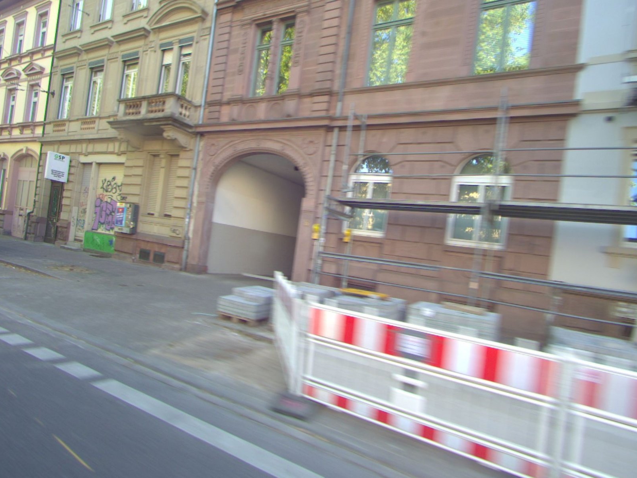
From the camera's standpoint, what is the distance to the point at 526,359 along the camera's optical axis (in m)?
6.69

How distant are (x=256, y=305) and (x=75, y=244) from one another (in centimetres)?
1302

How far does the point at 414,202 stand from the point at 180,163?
845 centimetres

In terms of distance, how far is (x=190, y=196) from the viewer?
12.7 meters

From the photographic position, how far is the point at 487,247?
856cm

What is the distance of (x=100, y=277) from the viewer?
395 inches

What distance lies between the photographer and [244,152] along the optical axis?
11.8 meters

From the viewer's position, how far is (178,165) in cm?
1327

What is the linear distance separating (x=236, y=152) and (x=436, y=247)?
6.55 metres

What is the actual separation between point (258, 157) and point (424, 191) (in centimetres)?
583

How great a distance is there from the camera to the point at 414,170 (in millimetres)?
9255

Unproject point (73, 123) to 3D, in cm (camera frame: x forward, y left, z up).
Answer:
(1674, 1061, 481)

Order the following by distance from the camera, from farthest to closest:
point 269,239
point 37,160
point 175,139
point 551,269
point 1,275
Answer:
point 37,160, point 269,239, point 175,139, point 1,275, point 551,269

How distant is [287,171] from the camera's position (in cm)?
1441

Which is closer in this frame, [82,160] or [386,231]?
[386,231]

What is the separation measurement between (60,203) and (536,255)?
61.7 feet

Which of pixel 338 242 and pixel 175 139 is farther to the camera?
pixel 175 139

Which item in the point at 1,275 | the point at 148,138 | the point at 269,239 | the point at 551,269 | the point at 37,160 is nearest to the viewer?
the point at 551,269

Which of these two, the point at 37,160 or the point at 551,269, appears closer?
the point at 551,269

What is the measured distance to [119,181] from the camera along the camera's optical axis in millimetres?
15229

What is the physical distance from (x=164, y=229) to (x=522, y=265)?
10.8 meters

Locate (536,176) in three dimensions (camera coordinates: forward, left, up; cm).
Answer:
(706, -380, 105)

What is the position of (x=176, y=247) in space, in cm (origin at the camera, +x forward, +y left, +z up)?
(1282, 472, -29)
